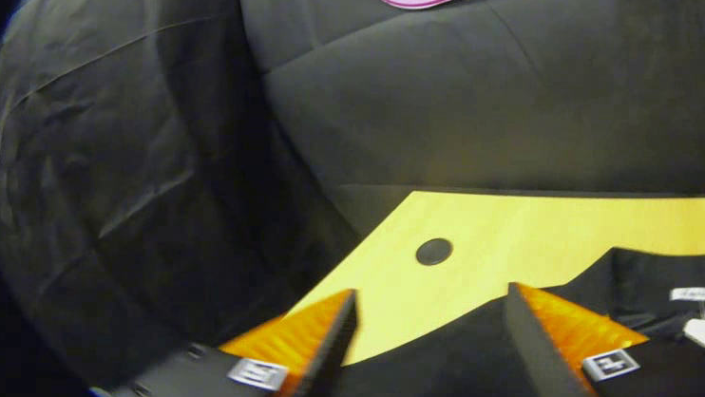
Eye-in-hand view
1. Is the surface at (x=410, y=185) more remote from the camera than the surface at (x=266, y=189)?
no
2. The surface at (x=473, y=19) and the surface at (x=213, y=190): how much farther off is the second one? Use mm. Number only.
417
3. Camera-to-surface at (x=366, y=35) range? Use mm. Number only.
484
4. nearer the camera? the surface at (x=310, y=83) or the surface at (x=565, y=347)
surface at (x=565, y=347)
